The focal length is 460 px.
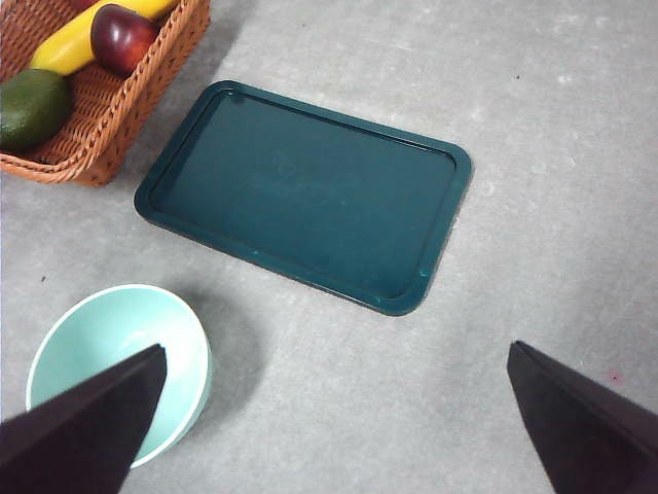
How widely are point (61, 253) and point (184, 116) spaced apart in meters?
0.172

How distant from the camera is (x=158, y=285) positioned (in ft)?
1.280

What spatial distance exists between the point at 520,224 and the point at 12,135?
0.451 metres

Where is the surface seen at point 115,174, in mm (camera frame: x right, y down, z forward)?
(-210, -68, 442)

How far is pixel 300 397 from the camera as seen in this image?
34.0 centimetres

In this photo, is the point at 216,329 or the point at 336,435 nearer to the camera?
the point at 336,435

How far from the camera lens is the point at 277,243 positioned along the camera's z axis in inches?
15.40

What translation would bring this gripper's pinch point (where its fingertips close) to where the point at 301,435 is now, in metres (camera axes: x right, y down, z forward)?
(-0.026, 0.105, 0.206)

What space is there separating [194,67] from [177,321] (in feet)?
0.907

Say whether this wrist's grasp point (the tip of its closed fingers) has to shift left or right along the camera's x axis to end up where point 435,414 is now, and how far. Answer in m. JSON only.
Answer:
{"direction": "right", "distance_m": 0.068}

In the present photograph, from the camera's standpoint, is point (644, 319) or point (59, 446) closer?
point (59, 446)

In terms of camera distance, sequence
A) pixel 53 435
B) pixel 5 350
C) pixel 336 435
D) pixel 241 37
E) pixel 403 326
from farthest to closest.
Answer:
pixel 241 37
pixel 5 350
pixel 403 326
pixel 336 435
pixel 53 435

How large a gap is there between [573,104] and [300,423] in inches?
14.25

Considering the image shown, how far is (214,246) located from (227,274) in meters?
0.027

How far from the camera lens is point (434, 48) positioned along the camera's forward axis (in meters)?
0.467

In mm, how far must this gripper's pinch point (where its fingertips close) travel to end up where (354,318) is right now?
240

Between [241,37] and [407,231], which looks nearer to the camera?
[407,231]

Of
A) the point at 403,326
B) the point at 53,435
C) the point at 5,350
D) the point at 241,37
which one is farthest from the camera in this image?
the point at 241,37

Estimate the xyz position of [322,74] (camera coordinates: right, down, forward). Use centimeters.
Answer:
(-1.5, -17.3, 46.8)

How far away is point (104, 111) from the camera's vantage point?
0.468 meters

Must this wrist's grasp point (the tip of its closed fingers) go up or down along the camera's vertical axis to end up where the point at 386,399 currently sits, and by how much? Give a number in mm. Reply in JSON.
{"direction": "down", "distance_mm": 81}

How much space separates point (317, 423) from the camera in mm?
332

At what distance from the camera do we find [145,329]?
0.368m

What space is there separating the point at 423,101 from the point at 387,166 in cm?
8.2

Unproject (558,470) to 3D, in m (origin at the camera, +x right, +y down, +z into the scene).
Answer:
(0.048, 0.048, 0.100)

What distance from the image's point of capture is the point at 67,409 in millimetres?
87

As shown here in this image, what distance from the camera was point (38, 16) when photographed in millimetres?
479
